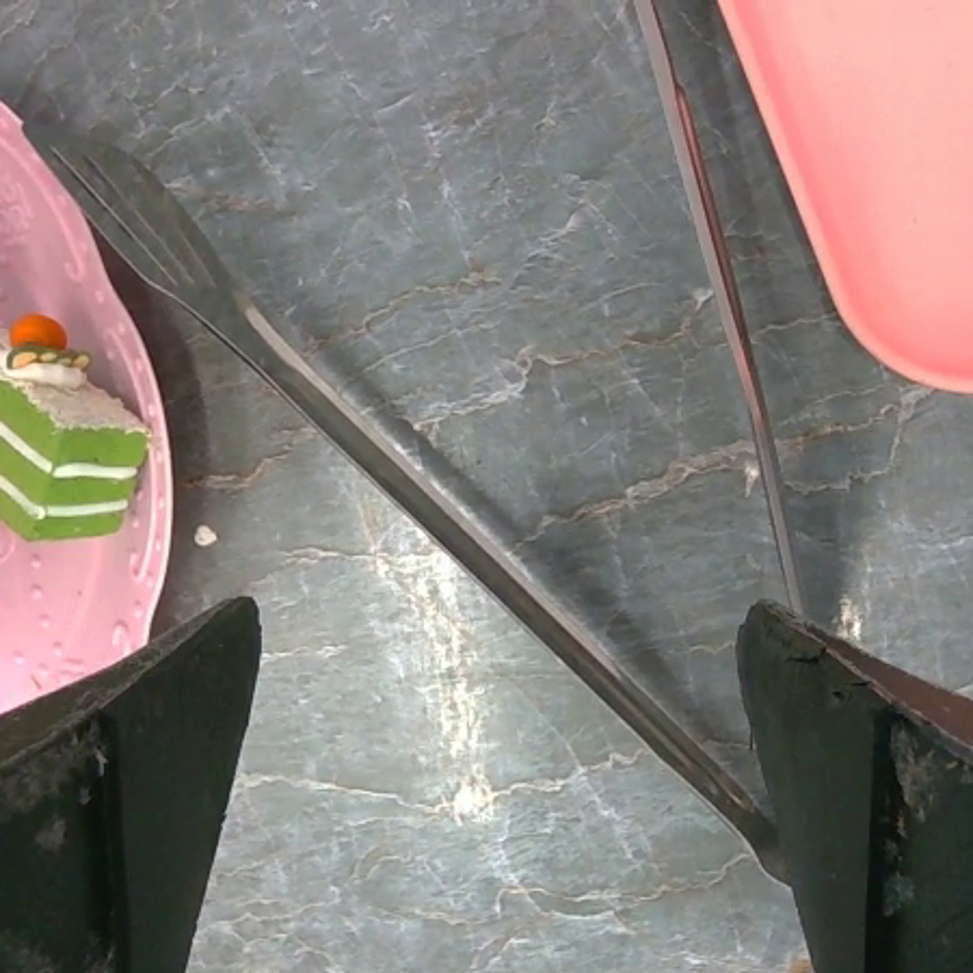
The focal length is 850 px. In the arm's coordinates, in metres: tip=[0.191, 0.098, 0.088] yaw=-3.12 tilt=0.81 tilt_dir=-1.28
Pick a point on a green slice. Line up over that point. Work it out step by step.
Green slice: pixel (24, 422)
Spot straight below the gripper: (577, 555)
Gap right in the picture ~ -0.133 m
Gap up in the picture ~ 0.037 m
Picture right, in the arm's axes = (cos(yaw), sin(yaw)) = (cos(-3.12), sin(-3.12)) = (-1.000, -0.022)
Picture up, in the arm's axes = (-sin(yaw), cos(yaw)) = (0.022, -1.000)
Move = gap right * picture right + gap up * picture up = -0.133 * (-1.000, -0.022) + 0.037 * (0.022, -1.000) = (0.134, -0.034) m
New position = tip + move = (0.191, 0.098) + (0.134, -0.034) = (0.325, 0.064) m
Distance to move = sqrt(0.134**2 + (-0.034)**2) = 0.138 m
Lined up already (within 0.02 m)? 0.138 >= 0.02, so no
